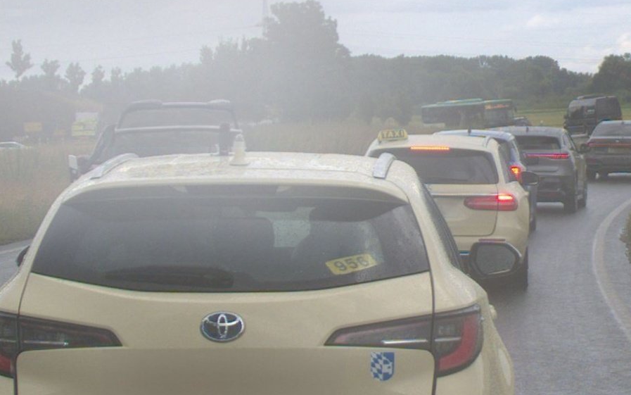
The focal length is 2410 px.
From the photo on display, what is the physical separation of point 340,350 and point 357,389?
0.40ft

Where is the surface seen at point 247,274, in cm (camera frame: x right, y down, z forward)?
(-21, 24, 748)

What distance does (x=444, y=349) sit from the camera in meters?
6.93

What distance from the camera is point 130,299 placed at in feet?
22.9

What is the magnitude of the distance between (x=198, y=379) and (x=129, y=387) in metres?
0.20

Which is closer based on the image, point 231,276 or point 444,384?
point 444,384

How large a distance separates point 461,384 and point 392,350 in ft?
0.78

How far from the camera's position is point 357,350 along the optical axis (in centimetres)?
686

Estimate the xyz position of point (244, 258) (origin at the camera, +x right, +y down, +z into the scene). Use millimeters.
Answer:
(-227, 191, 7700)

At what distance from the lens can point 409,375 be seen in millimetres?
6878

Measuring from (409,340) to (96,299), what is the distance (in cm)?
92

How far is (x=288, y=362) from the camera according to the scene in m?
6.84

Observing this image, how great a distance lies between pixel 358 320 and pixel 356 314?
0.02 metres

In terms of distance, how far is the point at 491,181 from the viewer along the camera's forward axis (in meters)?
22.0

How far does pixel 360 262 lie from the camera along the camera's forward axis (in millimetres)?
7713

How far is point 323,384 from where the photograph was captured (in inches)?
271

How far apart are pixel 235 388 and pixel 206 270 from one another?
1707 millimetres

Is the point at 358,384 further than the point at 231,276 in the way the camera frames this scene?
No

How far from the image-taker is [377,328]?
22.7ft

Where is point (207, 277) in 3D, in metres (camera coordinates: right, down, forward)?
(-0.38, 0.28, 8.53)
